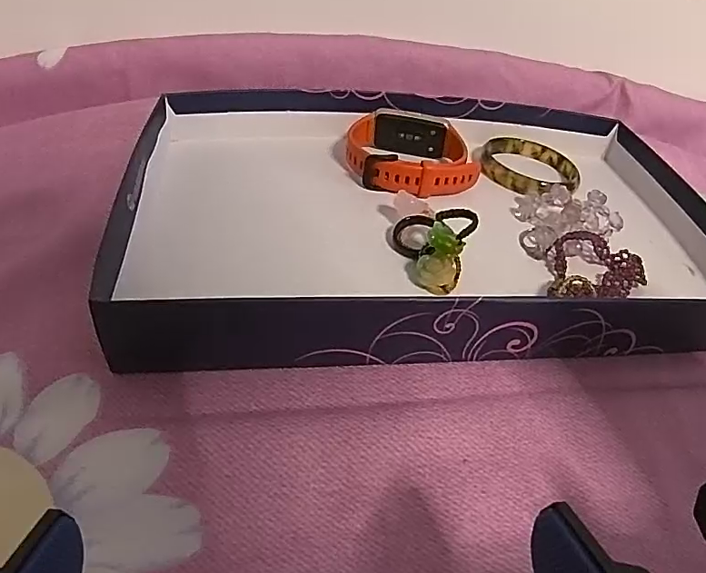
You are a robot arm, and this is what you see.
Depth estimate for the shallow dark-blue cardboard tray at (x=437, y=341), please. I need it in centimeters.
Approx. 18.7 centimeters
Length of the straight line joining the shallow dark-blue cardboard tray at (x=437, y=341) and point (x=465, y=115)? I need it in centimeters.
Approx. 19.5 centimeters
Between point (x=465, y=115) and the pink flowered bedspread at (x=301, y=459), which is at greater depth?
Point (x=465, y=115)
